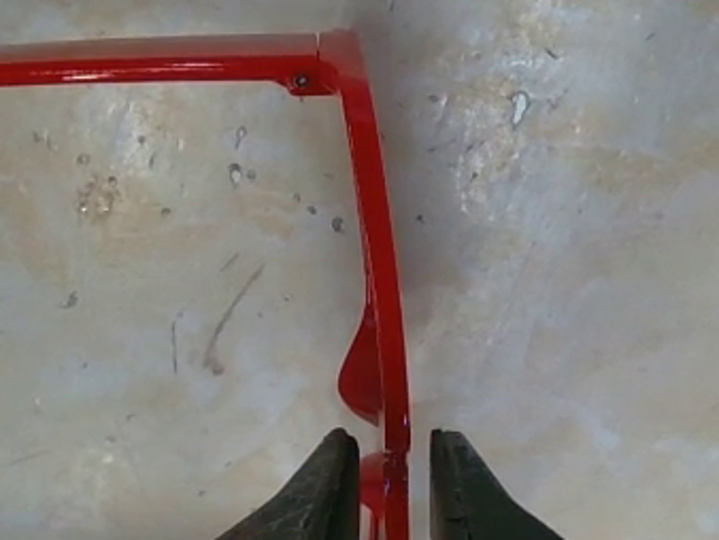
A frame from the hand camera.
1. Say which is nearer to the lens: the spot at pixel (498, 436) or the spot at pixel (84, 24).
spot at pixel (84, 24)
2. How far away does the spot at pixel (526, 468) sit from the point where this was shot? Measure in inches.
7.3
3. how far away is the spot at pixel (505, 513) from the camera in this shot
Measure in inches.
3.9
